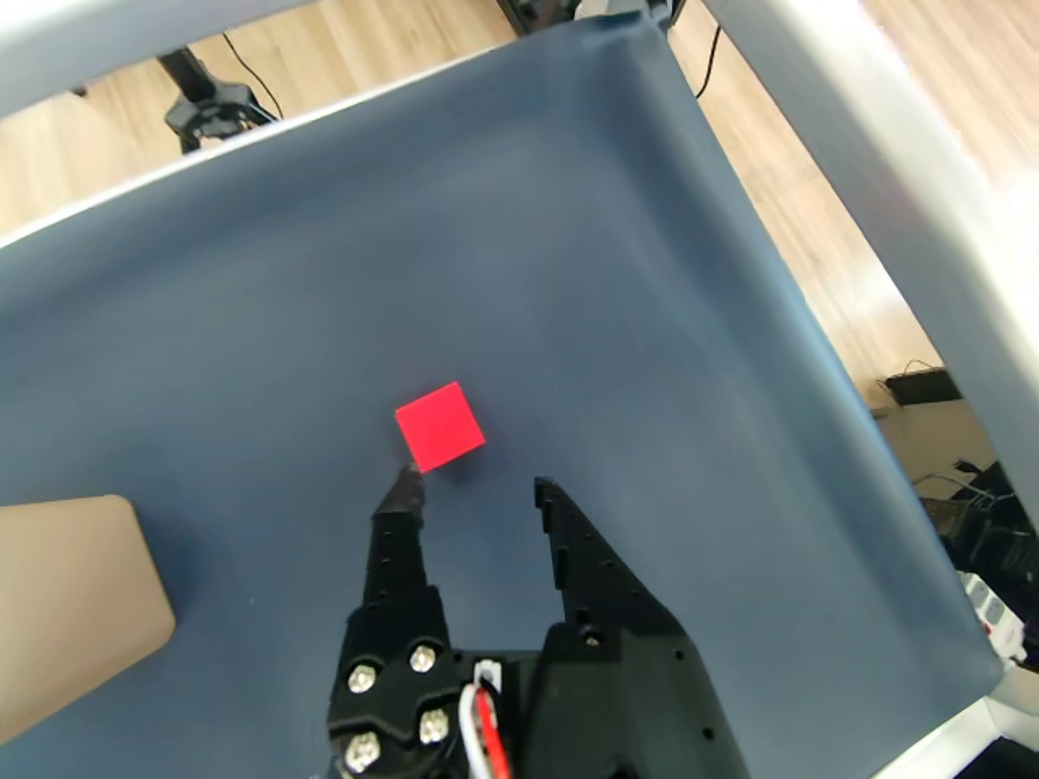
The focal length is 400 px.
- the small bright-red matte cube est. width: 1 inch
